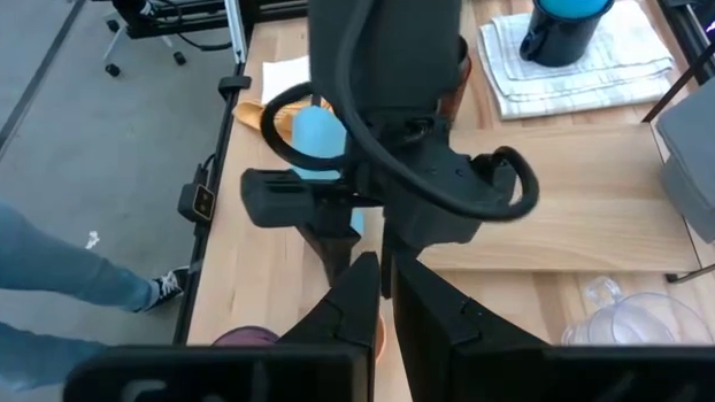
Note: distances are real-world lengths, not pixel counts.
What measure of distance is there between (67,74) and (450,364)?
282.1 centimetres

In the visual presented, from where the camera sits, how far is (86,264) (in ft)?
3.49

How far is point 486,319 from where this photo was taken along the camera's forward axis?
0.07 m

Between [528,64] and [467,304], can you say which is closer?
[467,304]

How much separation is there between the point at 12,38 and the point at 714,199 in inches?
136.47

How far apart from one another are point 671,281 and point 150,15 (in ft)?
3.29

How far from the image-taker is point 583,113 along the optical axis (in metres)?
0.55

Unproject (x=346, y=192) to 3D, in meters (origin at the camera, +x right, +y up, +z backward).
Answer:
(-0.007, 0.005, -0.231)

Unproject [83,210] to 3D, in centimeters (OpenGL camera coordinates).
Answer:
(-126.4, -4.5, -168.2)

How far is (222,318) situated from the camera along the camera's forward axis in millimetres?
491

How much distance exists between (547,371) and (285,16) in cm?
82.7

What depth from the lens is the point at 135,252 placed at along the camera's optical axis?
1.55 m

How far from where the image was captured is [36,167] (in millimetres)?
1846

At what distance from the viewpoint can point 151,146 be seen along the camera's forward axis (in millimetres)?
1799

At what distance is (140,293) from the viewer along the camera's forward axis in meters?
1.27

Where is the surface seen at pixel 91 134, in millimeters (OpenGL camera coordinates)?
(-1380, 343, -1895)

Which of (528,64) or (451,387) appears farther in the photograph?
(528,64)

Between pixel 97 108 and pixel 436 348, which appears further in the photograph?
pixel 97 108

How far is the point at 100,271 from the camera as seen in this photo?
3.635 ft

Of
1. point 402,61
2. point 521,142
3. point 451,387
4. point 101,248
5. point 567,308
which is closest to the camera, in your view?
point 451,387

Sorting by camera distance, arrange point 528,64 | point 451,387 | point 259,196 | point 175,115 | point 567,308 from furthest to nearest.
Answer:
point 175,115, point 528,64, point 567,308, point 259,196, point 451,387

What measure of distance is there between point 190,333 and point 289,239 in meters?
0.18

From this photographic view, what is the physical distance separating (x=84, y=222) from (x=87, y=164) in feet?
1.08
